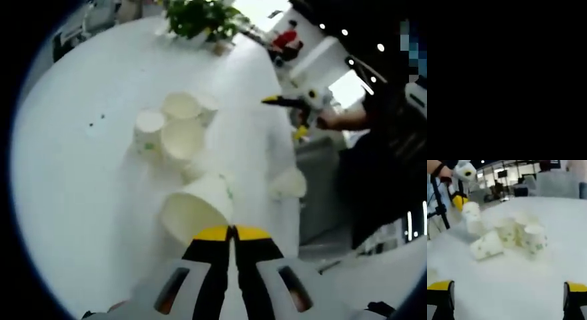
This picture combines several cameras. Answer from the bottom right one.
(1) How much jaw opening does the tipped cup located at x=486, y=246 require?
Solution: 3.4 inches
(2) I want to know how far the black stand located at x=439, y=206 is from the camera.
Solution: 26.2 inches
